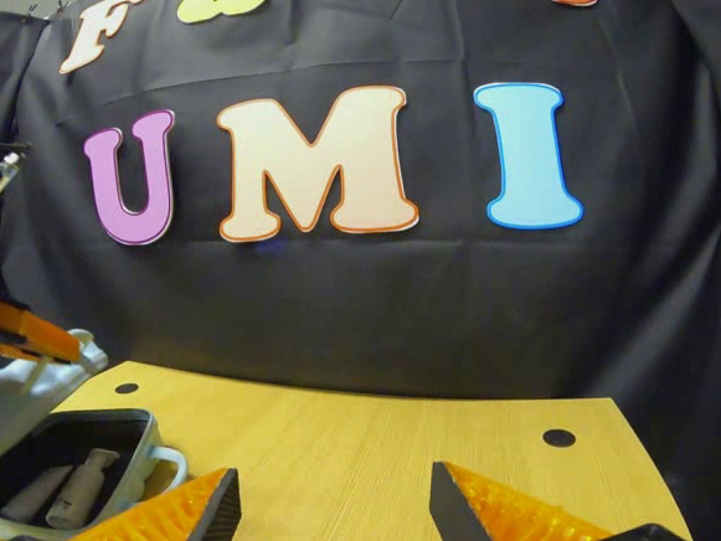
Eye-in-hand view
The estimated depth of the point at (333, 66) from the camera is 71.5 centimetres.
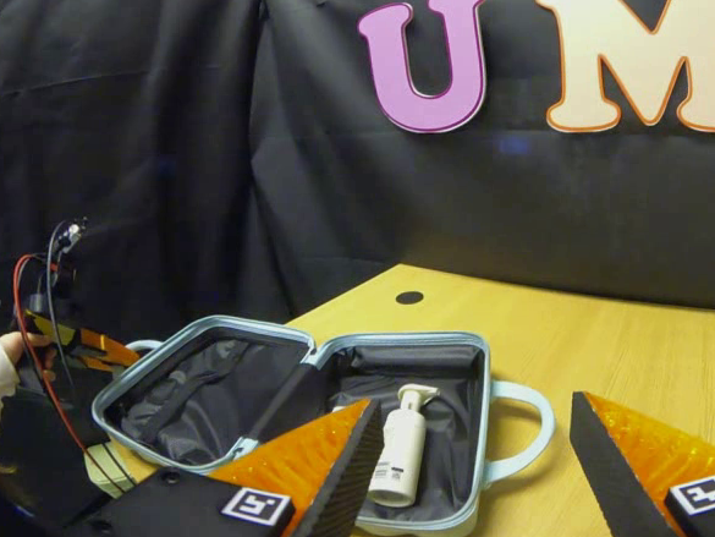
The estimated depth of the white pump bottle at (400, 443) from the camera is 36.8 centimetres.
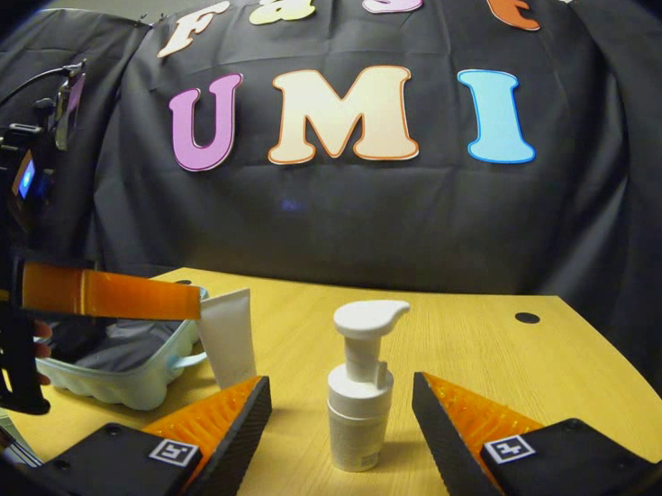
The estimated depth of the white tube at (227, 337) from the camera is 25.1 centimetres.
